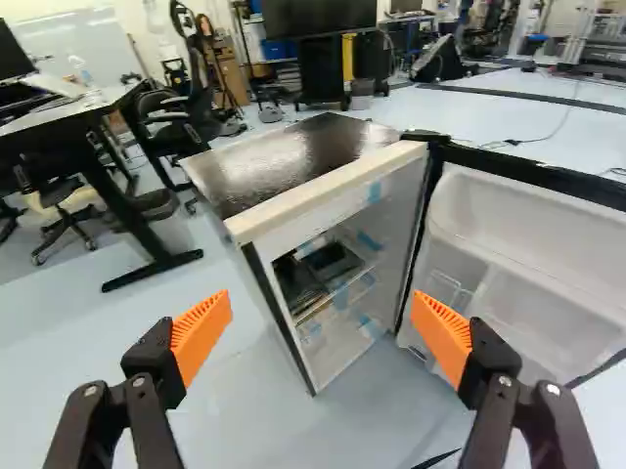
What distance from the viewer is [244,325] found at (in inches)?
43.55

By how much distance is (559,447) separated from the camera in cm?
7.7

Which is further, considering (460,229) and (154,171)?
(154,171)

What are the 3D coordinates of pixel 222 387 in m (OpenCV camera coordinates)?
(-0.396, 0.572, 0.921)

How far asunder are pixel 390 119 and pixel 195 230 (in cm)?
275.7

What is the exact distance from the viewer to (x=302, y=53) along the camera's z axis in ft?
11.605

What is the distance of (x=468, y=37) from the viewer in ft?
19.142

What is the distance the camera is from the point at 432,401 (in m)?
0.812

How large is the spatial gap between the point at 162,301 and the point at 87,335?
1.222 ft

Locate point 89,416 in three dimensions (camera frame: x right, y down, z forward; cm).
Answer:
(-9.1, 6.8, 8.7)

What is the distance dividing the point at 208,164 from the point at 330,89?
401.7 cm

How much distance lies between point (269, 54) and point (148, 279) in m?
4.575

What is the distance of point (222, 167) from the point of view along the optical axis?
1.625 feet

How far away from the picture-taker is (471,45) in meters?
5.658

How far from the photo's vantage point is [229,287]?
1.289 meters

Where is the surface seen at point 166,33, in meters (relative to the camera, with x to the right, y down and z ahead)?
(-1.695, -2.289, 2.474)

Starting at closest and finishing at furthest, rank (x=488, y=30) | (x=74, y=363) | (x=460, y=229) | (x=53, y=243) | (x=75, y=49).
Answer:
(x=460, y=229) → (x=74, y=363) → (x=53, y=243) → (x=75, y=49) → (x=488, y=30)

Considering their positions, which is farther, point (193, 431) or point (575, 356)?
point (193, 431)

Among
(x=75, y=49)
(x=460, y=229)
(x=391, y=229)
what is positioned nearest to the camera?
(x=460, y=229)

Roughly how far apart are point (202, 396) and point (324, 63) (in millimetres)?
4319

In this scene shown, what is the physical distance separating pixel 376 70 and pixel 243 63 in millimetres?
2575

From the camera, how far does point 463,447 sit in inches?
28.21

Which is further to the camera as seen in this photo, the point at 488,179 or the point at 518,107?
the point at 518,107
